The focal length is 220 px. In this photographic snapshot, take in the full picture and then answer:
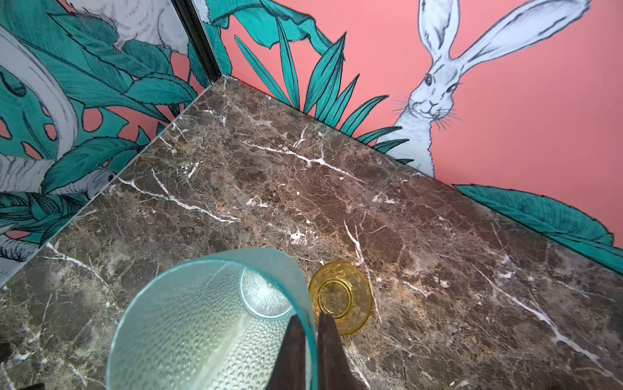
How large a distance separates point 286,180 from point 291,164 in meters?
0.04

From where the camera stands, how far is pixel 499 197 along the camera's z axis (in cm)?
40.8

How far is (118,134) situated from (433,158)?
677mm

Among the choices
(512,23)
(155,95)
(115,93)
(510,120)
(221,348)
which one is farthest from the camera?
(155,95)

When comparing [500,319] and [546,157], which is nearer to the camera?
[546,157]

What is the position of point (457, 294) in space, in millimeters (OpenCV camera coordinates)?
(247, 144, 364)

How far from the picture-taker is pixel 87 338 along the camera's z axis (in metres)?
0.36

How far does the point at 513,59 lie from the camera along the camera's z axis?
262mm

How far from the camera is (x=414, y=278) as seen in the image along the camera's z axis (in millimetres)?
375

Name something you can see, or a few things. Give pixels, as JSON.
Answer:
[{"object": "teal glass", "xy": [188, 334]}]

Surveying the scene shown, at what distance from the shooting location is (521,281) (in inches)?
14.47

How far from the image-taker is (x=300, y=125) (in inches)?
20.06

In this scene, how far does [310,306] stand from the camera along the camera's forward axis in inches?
3.73

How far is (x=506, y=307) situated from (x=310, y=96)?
0.51m

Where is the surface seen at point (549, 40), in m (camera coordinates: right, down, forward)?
(0.259, -0.162, 0.236)

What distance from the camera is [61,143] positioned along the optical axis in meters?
0.42

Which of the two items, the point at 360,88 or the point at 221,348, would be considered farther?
the point at 360,88

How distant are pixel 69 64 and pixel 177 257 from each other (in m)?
0.36
